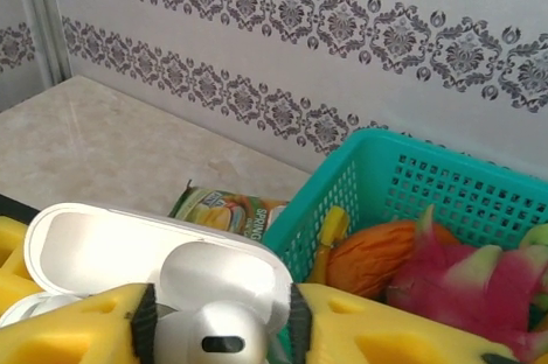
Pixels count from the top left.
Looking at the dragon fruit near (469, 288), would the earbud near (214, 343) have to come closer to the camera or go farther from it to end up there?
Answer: farther
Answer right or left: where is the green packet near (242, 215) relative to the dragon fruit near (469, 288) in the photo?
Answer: left
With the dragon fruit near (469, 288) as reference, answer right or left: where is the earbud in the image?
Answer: left
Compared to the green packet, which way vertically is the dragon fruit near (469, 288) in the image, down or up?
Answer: down
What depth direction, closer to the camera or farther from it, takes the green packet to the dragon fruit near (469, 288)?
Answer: closer
